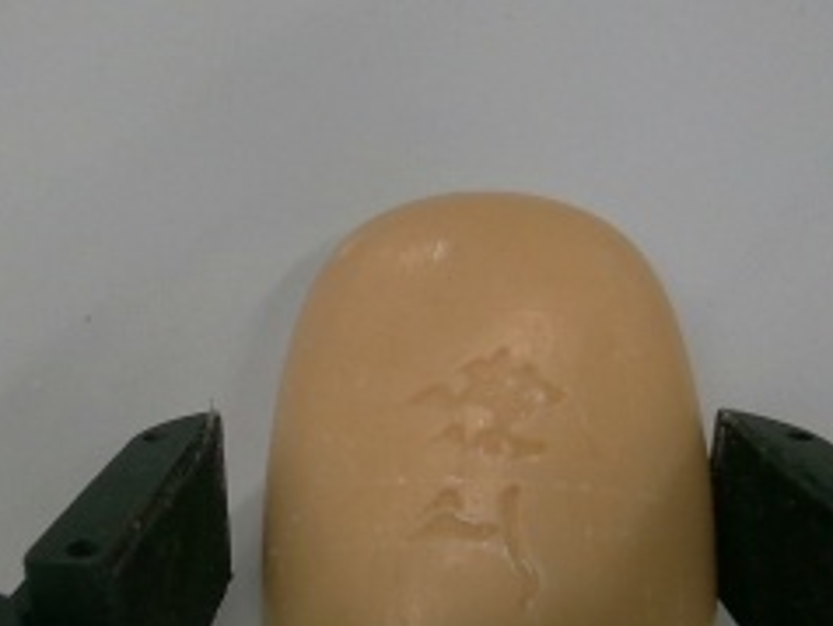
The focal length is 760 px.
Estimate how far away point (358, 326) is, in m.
0.090
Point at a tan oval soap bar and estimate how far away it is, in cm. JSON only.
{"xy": [491, 533], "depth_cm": 7.7}
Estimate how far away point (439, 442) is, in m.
0.081
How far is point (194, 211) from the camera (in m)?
0.136
